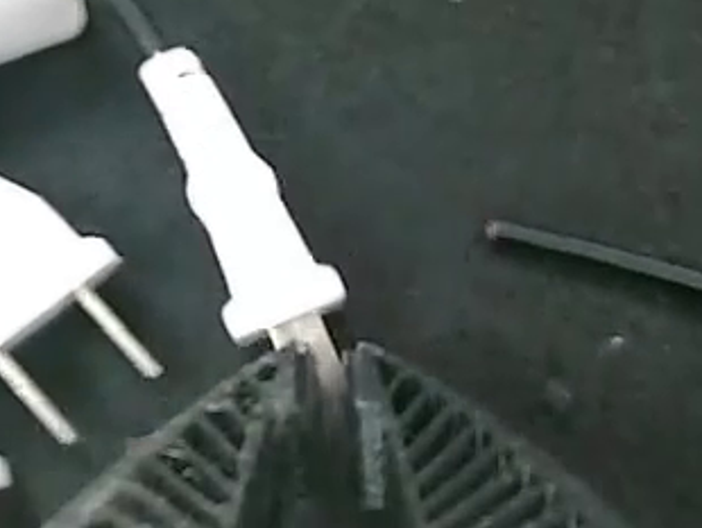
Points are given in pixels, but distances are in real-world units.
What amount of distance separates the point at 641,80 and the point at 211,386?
79mm

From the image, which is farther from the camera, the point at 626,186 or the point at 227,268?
the point at 626,186

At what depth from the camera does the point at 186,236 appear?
0.14 metres

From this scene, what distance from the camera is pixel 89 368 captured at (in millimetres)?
140

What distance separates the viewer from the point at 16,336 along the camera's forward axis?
13.3cm

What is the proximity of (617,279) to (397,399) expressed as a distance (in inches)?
1.82

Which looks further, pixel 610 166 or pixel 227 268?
pixel 610 166

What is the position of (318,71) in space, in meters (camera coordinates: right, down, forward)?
(-0.005, -0.028, 0.152)

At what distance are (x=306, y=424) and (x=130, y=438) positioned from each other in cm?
2.7

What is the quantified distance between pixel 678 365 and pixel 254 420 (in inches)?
2.60

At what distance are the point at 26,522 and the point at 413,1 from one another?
9.1cm

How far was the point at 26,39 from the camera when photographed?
5.57 inches

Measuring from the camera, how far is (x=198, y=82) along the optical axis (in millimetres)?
133

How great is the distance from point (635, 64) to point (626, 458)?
2.36 inches

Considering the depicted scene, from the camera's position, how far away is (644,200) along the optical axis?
15.2cm

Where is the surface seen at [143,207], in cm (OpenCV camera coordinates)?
(-2.9, -0.8, 14.5)

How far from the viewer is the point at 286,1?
0.503 ft

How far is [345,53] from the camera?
0.15 meters

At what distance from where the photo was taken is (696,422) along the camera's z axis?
14.6cm

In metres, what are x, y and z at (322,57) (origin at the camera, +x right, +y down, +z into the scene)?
(-0.004, -0.031, 0.152)
